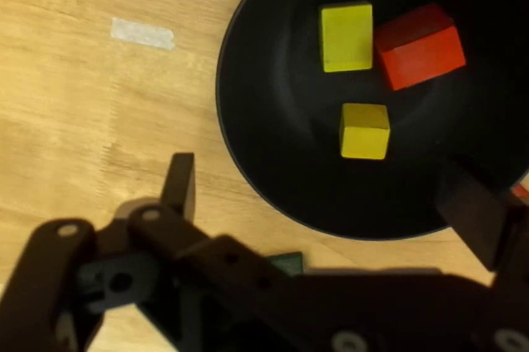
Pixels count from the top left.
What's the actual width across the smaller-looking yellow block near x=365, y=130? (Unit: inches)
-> 1.1 in
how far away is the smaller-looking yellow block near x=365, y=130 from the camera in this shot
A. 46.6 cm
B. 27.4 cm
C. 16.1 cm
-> B
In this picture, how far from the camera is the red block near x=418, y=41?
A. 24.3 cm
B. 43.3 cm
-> A
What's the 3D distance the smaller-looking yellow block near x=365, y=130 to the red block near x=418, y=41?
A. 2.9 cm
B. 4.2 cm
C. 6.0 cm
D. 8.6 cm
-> C
